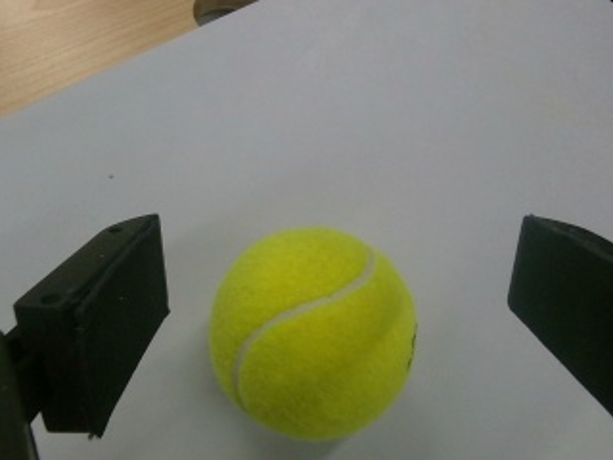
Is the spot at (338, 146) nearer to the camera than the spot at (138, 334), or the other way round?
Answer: The spot at (138, 334) is closer to the camera.
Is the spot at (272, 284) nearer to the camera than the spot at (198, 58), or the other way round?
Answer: The spot at (272, 284) is closer to the camera.
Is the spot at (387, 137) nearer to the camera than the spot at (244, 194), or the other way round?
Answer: The spot at (244, 194) is closer to the camera.
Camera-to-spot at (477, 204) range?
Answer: Maybe 21.6 cm.
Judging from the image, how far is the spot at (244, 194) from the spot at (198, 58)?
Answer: Roughly 8.2 cm in a straight line.
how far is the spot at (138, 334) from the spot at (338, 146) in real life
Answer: Close to 15.0 cm.
